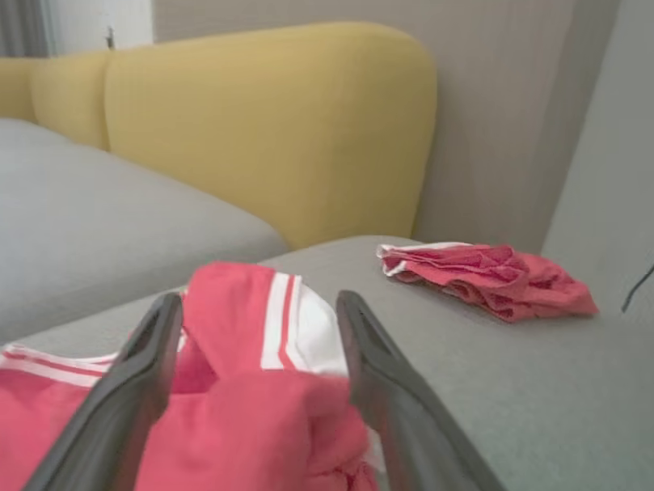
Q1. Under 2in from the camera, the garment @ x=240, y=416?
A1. No.

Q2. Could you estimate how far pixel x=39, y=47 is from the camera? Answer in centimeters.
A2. 273.5cm, roughly.

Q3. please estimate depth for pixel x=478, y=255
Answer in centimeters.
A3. I'd estimate 40.2cm.

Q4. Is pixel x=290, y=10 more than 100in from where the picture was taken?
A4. No.

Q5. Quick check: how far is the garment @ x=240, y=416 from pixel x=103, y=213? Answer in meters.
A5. Best guess: 0.591m.

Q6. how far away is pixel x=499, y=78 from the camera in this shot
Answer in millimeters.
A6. 778mm or so.

